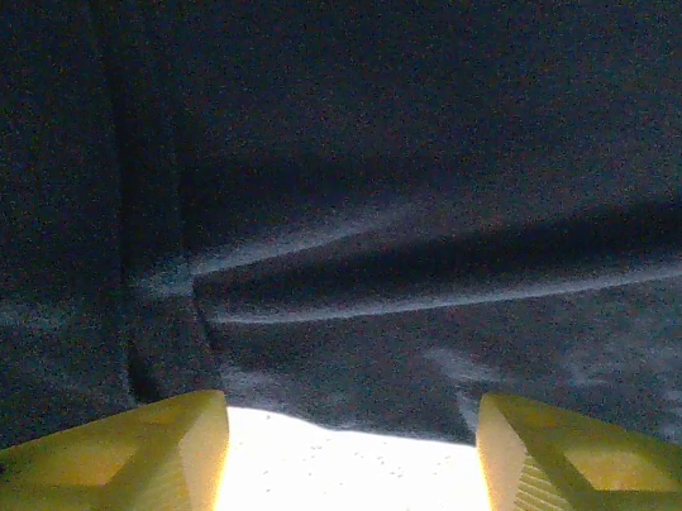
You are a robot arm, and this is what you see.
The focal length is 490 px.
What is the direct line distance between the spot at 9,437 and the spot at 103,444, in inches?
3.0 in
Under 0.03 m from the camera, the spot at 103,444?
No
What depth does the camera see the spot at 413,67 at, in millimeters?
106 mm
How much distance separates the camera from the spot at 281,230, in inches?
4.7 in
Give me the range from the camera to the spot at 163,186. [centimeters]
11.0 cm
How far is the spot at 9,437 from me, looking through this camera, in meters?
0.126 m
